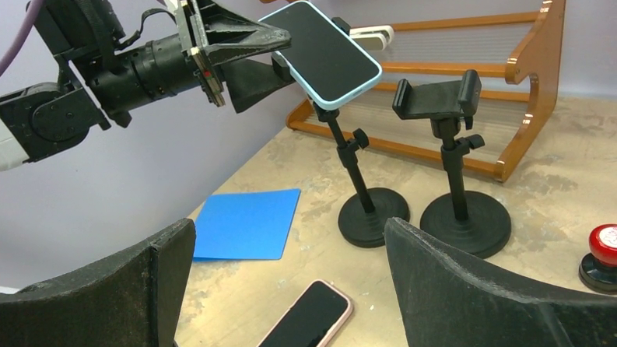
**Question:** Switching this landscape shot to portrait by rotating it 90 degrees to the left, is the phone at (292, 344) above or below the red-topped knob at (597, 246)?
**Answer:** Below.

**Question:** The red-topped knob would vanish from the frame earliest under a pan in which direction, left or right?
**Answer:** Left.

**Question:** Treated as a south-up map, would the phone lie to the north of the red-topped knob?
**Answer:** Yes.

